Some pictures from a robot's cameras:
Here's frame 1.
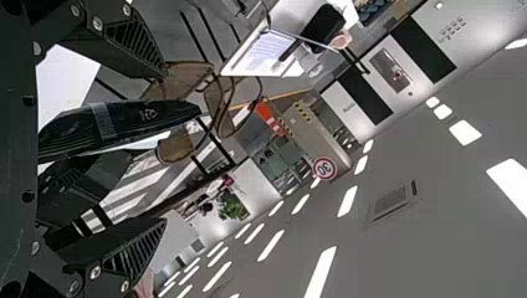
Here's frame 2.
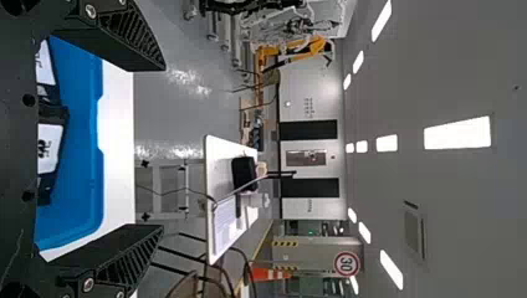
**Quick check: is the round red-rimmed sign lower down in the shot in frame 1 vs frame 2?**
no

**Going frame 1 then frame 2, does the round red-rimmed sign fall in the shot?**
yes

